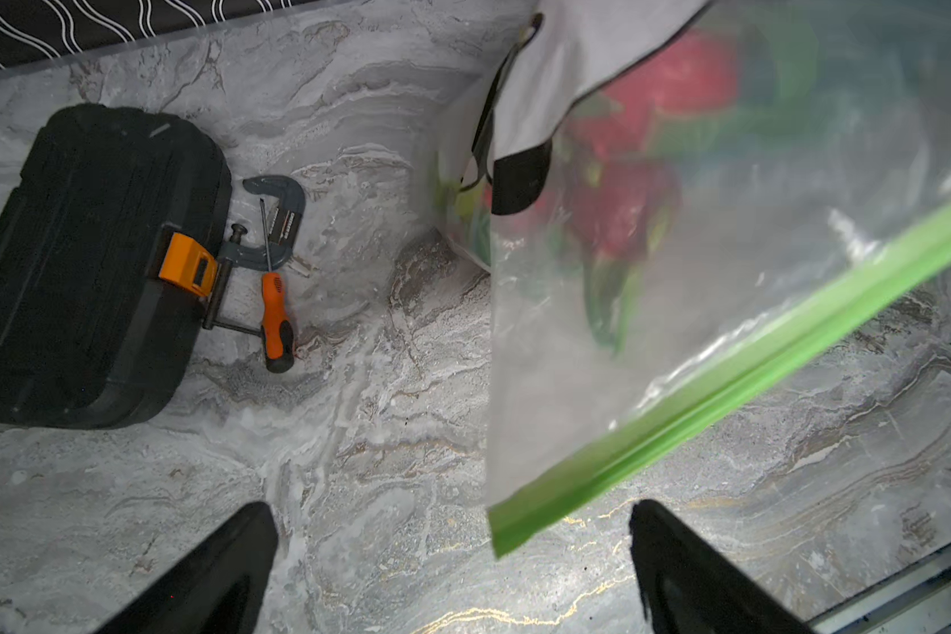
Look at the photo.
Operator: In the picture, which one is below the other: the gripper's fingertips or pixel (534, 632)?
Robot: pixel (534, 632)
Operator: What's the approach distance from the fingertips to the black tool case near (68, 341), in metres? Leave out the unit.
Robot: 0.175
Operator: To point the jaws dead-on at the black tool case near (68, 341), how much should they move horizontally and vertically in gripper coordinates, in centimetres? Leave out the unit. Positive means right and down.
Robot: -28.2, 5.4
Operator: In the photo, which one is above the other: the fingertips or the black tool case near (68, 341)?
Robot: the black tool case near (68, 341)
